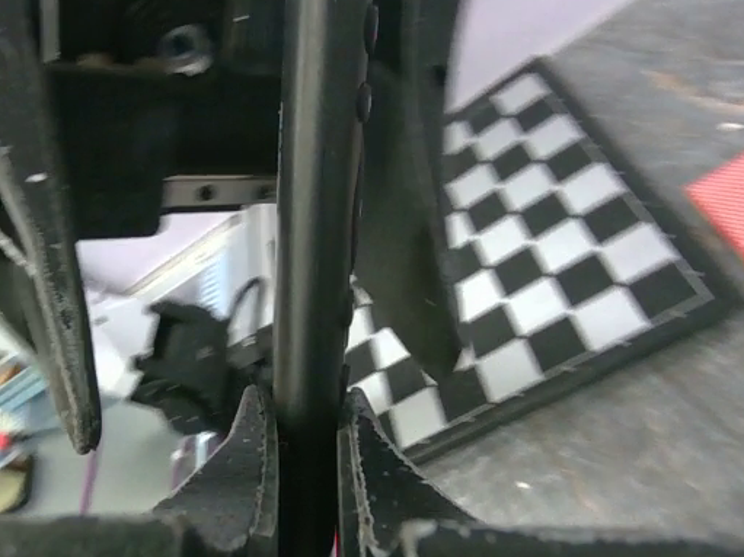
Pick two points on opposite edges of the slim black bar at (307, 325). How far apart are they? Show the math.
Actual size ≈ 1.3 cm
Opposite edges: (274, 325), (347, 327)
Size in pixels = √((347 - 274)² + (327 - 325)²) = 73 px
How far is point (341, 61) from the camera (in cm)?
9.4
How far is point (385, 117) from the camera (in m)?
0.173
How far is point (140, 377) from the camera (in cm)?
45.3
